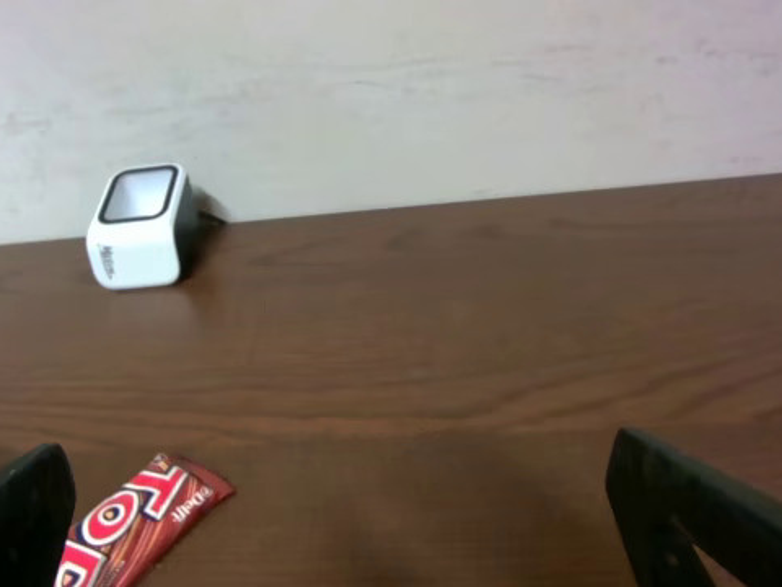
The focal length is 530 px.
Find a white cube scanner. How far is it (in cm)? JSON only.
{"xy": [142, 237], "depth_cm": 47.4}
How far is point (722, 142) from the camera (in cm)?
51.8
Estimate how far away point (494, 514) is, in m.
0.264
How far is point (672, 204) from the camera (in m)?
0.508
